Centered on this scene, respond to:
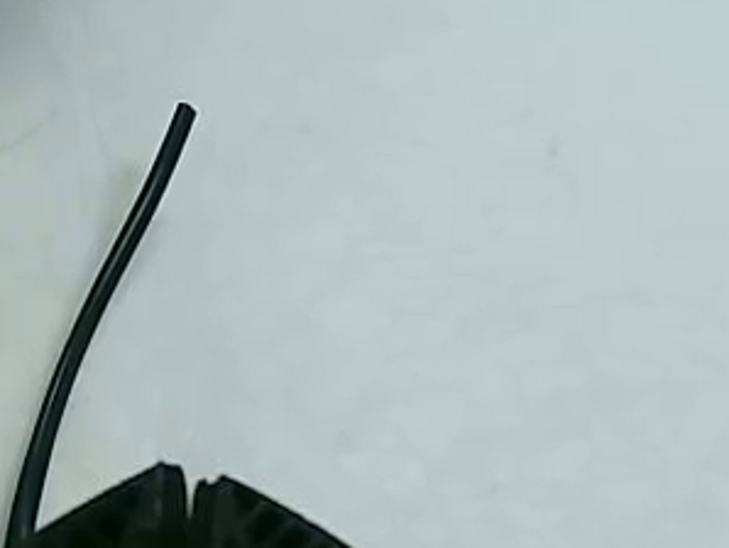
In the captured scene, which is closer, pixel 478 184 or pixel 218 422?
pixel 218 422

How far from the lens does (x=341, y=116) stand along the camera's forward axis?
0.295 m

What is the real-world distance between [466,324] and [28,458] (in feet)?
0.336

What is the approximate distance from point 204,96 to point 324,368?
91mm

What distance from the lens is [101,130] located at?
28.0cm

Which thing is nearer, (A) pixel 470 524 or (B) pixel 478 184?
(A) pixel 470 524

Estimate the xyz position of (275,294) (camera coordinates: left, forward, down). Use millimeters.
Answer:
(20, 254, 5)

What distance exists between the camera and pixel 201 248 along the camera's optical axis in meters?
0.260

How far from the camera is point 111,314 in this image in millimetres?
244

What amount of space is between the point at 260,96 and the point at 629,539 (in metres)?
0.145

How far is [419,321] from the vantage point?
0.255 m

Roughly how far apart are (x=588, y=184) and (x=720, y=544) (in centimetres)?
9.8

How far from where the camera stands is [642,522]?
0.753 feet

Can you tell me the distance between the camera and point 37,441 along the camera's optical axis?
214 mm

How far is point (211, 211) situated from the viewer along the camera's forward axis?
268 millimetres

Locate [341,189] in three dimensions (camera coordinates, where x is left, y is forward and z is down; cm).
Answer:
(0.6, 27.8, -2.1)

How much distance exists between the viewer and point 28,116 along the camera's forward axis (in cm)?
28.0

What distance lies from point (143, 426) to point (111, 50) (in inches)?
4.77

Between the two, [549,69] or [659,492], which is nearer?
[659,492]

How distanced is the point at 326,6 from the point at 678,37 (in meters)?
0.099

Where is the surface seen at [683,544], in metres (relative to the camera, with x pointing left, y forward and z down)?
(-0.062, 0.227, 0.053)
